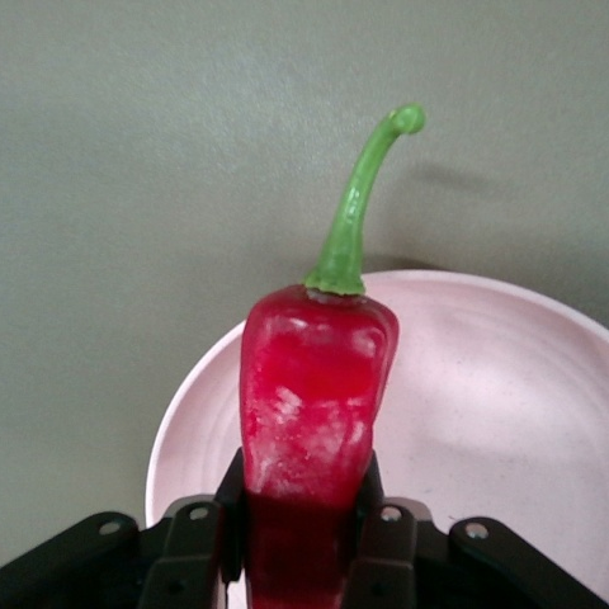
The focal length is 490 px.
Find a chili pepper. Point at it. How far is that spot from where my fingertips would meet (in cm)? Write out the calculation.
Where the fingertips would meet: at (305, 495), depth ≈ 16.4 cm
Chili pepper: at (320, 341), depth ≈ 11.1 cm
Ahead = object depth - fingertip depth = 11.1 - 16.4 = -5.3 cm
Right of the fingertips ≈ 0.7 cm
Down from the fingertips ≈ -5.5 cm
Total distance = sqrt(ahead^2 + right^2 + down^2) = sqrt((-5.3)^2 + 0.7^2 + (-5.5)^2) = 7.7 cm
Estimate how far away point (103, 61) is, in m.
0.181
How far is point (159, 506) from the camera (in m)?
0.183
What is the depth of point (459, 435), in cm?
17.9
